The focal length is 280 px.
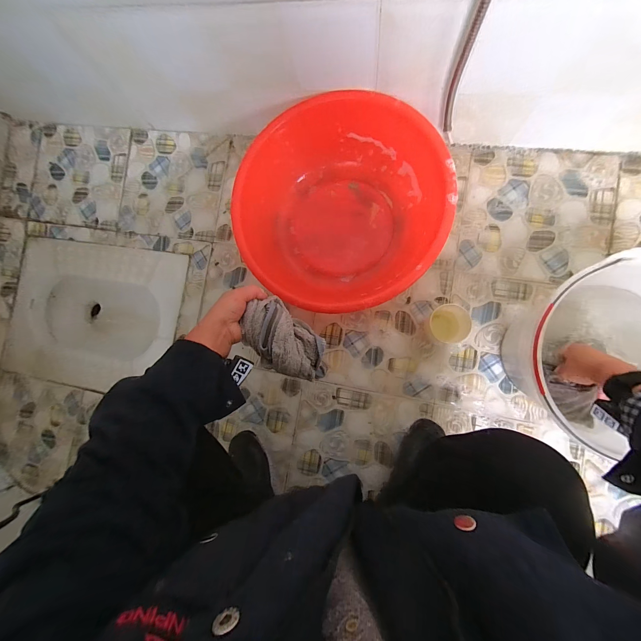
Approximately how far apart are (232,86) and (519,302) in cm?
80.6

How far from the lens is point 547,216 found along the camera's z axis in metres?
0.611

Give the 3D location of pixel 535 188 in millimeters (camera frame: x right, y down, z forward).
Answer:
(477, -293, 623)

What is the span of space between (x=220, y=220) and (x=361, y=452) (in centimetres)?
67.6

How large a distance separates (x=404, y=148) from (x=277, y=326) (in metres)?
0.467

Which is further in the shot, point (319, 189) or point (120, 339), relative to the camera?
point (120, 339)

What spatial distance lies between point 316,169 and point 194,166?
14.15 inches

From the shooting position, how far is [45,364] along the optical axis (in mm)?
828

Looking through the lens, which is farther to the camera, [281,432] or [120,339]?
[120,339]

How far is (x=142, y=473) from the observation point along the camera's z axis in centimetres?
27.9

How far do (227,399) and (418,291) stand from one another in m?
0.466

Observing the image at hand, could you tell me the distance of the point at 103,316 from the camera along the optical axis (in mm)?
940

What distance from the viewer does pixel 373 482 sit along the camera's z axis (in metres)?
0.628

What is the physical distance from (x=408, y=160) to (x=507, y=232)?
0.270 meters

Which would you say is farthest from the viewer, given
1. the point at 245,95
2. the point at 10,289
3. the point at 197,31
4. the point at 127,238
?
the point at 10,289

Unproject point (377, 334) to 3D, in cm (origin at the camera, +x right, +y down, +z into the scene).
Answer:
(13.0, 3.1, 64.5)

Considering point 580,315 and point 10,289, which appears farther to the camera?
point 10,289

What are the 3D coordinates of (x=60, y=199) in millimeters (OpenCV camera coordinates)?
(-800, -372, 862)

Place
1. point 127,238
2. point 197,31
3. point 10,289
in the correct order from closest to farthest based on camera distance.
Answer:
point 197,31 → point 127,238 → point 10,289

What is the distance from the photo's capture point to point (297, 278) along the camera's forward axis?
61.6cm

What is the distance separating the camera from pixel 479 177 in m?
0.639

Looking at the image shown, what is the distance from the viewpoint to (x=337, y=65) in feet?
1.731

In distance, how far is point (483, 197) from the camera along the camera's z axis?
0.632 m
